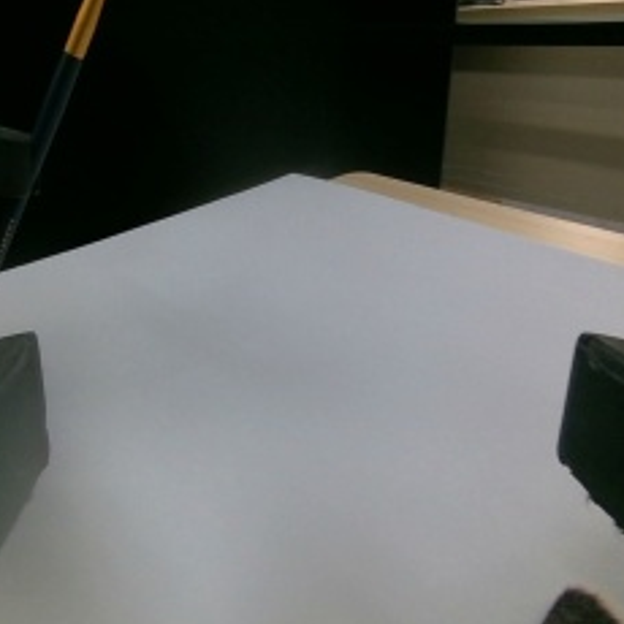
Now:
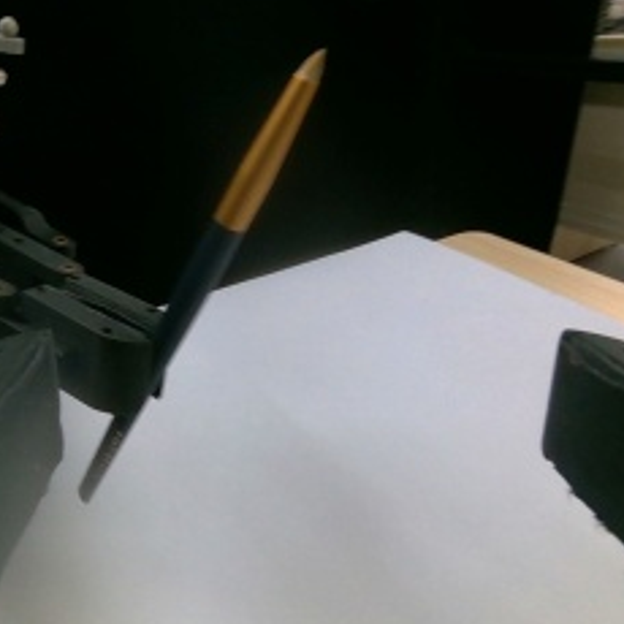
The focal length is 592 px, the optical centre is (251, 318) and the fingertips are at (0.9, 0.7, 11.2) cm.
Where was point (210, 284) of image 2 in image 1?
[63, 107]
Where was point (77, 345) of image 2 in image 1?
out of view
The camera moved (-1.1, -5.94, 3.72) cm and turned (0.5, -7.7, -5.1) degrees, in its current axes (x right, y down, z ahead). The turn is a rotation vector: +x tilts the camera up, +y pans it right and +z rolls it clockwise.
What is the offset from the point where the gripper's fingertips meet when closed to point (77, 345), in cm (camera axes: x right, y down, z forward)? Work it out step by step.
In image 1: out of view, so can't triangulate
Depth ~ 15.1 cm
Right of the camera = (x - centre x) * depth / focal length = (77 - 251) * 15.1 / 592 = -4.4 cm
Down from the camera = (y - centre y) * depth / focal length = (345 - 318) * 15.1 / 592 = 0.7 cm
Offset = (right, down, depth) - fingertips = (-4.4, 0.7, 15.1) - (0.9, 0.7, 11.2) = (-5.3, 0.0, 3.9) cm
Is that point where the fingertips would close? no
